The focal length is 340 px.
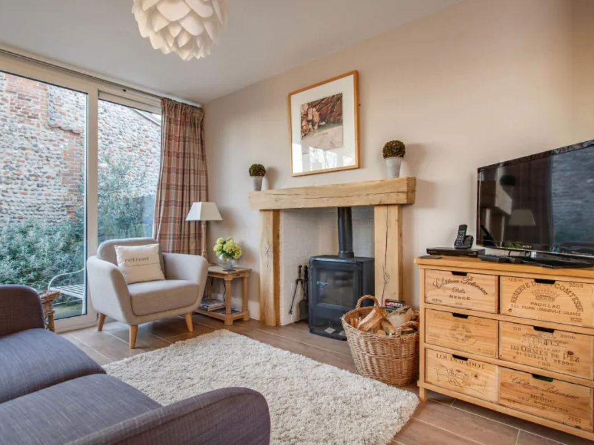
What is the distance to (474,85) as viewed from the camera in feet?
7.42

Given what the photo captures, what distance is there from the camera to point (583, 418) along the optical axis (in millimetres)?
1433

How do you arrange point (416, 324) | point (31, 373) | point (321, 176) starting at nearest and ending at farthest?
point (31, 373) < point (416, 324) < point (321, 176)

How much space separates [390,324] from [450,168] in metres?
1.13

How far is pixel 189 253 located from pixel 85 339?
1.32 m

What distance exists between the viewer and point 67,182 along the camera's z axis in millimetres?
3210

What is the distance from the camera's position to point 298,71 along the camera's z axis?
3.22m

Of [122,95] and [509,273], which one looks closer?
[509,273]

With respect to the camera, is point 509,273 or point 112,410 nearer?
point 112,410

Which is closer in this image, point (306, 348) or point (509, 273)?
point (509, 273)

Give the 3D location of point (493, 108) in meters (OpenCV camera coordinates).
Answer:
(1.26, -0.73, 2.19)

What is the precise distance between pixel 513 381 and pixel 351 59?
2520mm

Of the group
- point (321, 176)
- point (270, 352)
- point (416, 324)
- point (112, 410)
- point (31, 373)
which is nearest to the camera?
point (112, 410)

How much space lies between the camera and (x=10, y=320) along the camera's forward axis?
171 cm

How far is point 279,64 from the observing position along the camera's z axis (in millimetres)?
3189

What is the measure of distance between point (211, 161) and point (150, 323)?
1.91 metres

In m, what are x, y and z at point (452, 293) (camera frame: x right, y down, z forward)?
(0.82, 0.38, 1.80)

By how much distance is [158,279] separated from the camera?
3178 mm

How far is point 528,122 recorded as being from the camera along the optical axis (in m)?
2.06

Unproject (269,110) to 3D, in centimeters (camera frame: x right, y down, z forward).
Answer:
(-28, -113, 346)

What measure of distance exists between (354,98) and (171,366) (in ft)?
7.96

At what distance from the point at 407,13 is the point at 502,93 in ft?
2.90

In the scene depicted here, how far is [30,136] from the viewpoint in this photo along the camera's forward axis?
3.02 metres
